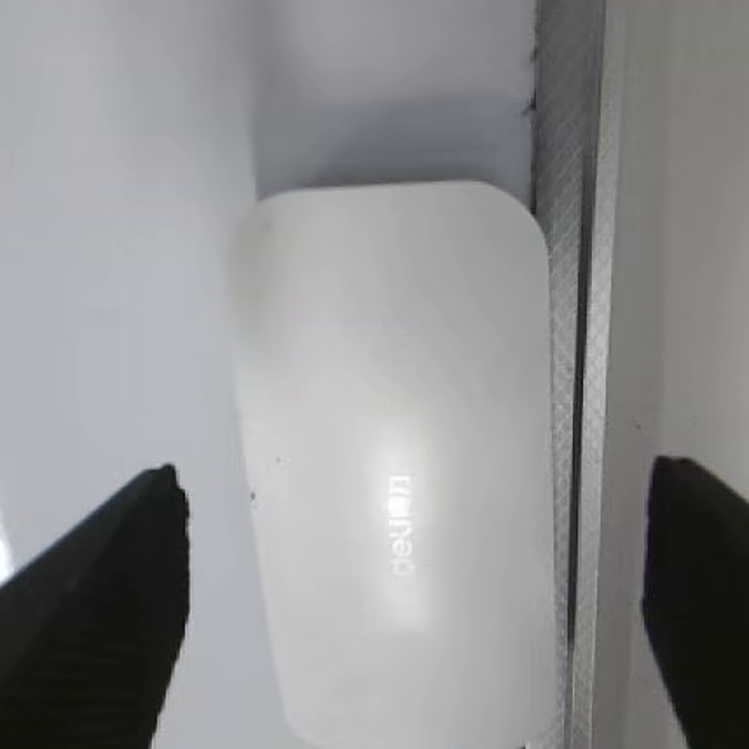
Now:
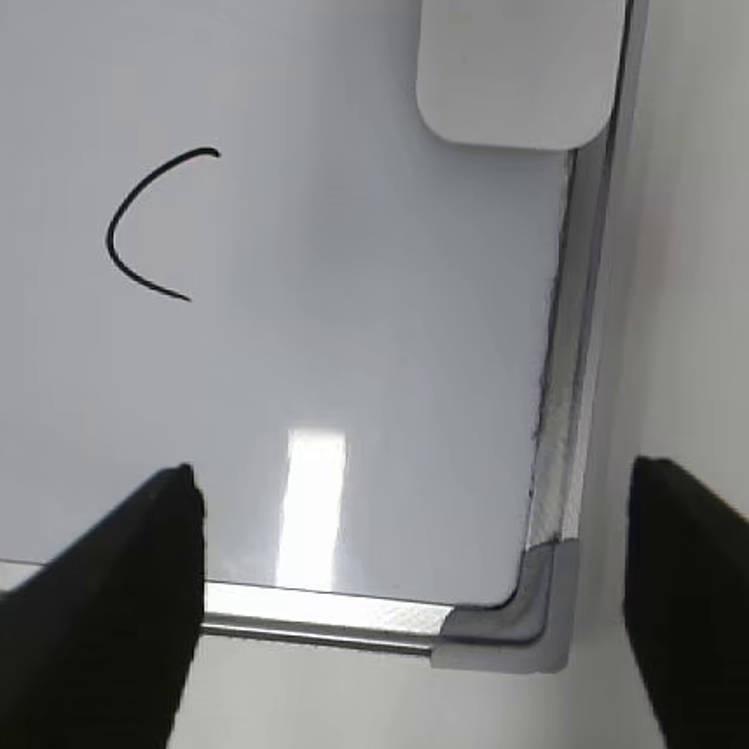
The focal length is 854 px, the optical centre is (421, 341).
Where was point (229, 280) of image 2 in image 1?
out of view
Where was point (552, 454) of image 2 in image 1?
out of view
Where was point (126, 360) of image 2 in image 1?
out of view
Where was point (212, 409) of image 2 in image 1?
out of view
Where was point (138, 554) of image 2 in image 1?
on the gripper
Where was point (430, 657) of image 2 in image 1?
out of view
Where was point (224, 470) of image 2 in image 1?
out of view
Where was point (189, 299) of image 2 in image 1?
out of view
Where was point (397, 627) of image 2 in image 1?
out of view
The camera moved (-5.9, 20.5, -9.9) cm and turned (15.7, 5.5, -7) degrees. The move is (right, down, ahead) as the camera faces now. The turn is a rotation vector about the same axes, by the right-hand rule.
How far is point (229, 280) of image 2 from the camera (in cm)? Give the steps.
In image 1: out of view, so can't triangulate
Depth by eye ~ 29.0 cm
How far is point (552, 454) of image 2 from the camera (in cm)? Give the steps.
In image 1: out of view, so can't triangulate
Depth by eye ~ 29.3 cm
